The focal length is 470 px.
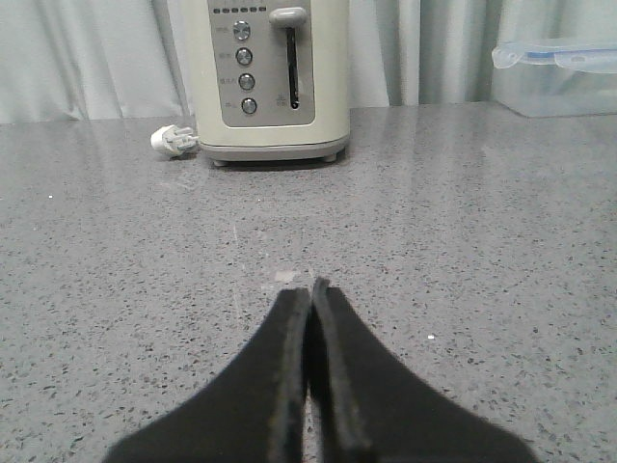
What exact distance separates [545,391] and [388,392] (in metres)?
0.155

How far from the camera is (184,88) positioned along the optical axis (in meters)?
0.668

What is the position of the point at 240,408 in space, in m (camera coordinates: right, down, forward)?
(-0.010, 0.028, 0.068)

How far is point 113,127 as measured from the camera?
2.087ft

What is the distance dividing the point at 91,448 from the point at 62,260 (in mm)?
163

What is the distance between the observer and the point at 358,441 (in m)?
0.061

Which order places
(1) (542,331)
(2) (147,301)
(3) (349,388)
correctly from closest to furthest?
(3) (349,388) → (1) (542,331) → (2) (147,301)

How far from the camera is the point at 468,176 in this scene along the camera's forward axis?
1.357 ft

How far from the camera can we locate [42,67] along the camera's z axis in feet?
2.153

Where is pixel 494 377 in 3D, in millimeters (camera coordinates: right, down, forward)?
(78, 71, 202)

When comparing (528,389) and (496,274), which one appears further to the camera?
(496,274)

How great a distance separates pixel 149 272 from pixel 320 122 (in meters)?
0.209

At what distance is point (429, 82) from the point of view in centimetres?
68.4

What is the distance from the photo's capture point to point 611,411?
0.183 metres

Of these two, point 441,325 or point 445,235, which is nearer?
point 441,325

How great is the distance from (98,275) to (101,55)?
0.462 m

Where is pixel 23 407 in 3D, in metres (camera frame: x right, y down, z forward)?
(-0.119, 0.082, 0.199)

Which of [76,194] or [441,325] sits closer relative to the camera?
[441,325]

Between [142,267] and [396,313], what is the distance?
0.526 feet

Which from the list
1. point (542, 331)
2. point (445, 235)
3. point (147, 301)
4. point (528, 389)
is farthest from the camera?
point (445, 235)

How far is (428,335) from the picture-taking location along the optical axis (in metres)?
0.228

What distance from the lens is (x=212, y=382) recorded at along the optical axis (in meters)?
0.076

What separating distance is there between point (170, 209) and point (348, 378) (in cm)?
32.6
